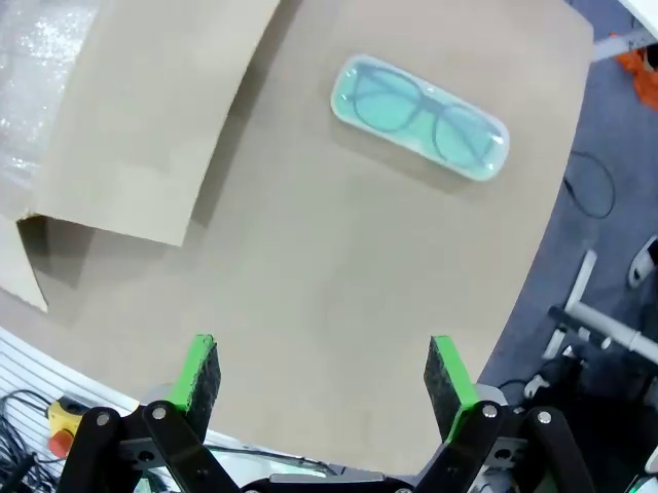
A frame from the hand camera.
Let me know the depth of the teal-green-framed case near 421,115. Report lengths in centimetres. Maybe 28.7 centimetres.
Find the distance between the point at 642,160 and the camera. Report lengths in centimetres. 124.0 centimetres from the camera.
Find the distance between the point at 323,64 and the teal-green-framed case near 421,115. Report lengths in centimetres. roughly 9.7 centimetres
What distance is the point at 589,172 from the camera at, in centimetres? Estimated at 123.1 centimetres.
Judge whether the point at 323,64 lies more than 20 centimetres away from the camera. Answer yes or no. yes
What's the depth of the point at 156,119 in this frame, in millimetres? Close to 240 millimetres.
